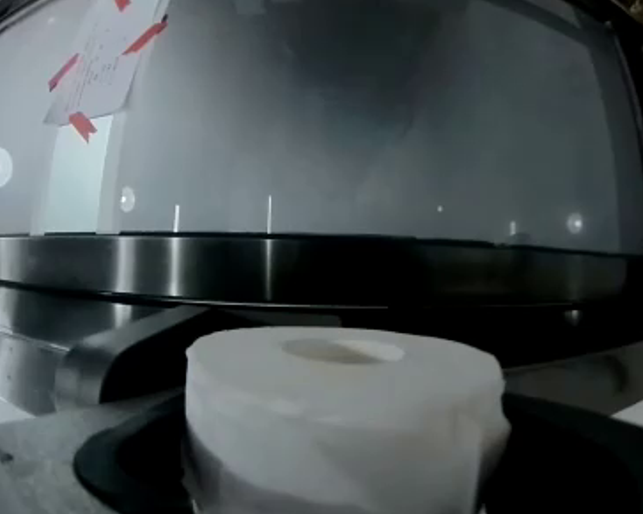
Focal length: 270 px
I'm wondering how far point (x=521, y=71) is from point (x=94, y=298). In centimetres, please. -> About 87.7 cm apart.
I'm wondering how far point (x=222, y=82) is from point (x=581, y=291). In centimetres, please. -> About 72.8 cm apart.
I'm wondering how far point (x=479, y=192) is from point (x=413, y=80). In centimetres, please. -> About 21.6 cm apart.
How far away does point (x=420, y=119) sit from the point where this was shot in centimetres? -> Around 38.4 cm.
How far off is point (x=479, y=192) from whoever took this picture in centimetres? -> 38.3 cm from the camera.
